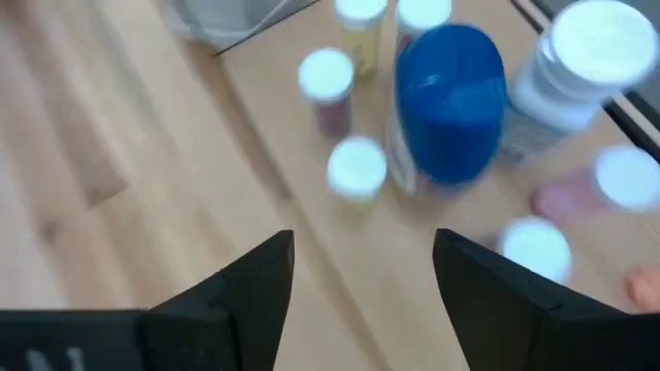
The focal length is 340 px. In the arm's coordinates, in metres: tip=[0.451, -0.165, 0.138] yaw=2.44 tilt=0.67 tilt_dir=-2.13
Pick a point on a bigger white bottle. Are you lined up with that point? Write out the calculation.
Bigger white bottle: pixel (578, 62)
Where the gripper would land if it went straight down: (368, 265)
Offset right in the picture ≈ 0.082 m
Offset up in the picture ≈ 0.068 m
Picture right, in the arm's axes = (cos(yaw), sin(yaw)) = (cos(2.44), sin(2.44)) = (-0.764, 0.645)
Picture up, in the arm's axes = (-sin(yaw), cos(yaw)) = (-0.645, -0.764)
Move = offset right × picture right + offset up × picture up = 0.082 × (-0.764, 0.645) + 0.068 × (-0.645, -0.764) = (-0.107, 0.001) m
Target = tip + move = (0.451, -0.165) + (-0.107, 0.001) = (0.344, -0.164) m
Distance to move = √((-0.107)² + 0.001²) = 0.107 m
Lined up (within 0.02 m)? 0.107 ≥ 0.02, so no
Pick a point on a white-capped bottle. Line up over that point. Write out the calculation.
White-capped bottle: pixel (355, 169)
Where the gripper would land if it went straight down: (368, 265)
Offset right in the picture ≈ -0.005 m
Offset up in the picture ≈ 0.037 m
Picture right, in the arm's axes = (cos(yaw), sin(yaw)) = (cos(2.44), sin(2.44)) = (-0.764, 0.645)
Picture up, in the arm's axes = (-sin(yaw), cos(yaw)) = (-0.645, -0.764)
Move = offset right × picture right + offset up × picture up = -0.005 × (-0.764, 0.645) + 0.037 × (-0.645, -0.764) = (-0.020, -0.031) m
Target = tip + move = (0.451, -0.165) + (-0.020, -0.031) = (0.431, -0.196) m
Distance to move = √((-0.020)² + (-0.031)²) = 0.037 m
Lined up before moving (within 0.02 m)? 0.037 ≥ 0.02, so no
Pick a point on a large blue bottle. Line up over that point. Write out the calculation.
Large blue bottle: pixel (450, 103)
Where the gripper would land if it went straight down: (368, 265)
Offset right in the picture ≈ 0.032 m
Offset up in the picture ≈ 0.049 m
Picture right, in the arm's axes = (cos(yaw), sin(yaw)) = (cos(2.44), sin(2.44)) = (-0.764, 0.645)
Picture up, in the arm's axes = (-sin(yaw), cos(yaw)) = (-0.645, -0.764)
Move = offset right × picture right + offset up × picture up = 0.032 × (-0.764, 0.645) + 0.049 × (-0.645, -0.764) = (-0.056, -0.017) m
Target = tip + move = (0.451, -0.165) + (-0.056, -0.017) = (0.395, -0.182) m
Distance to move = √((-0.056)² + (-0.017)²) = 0.059 m
Lined up before moving (within 0.02 m)? 0.059 ≥ 0.02, so no
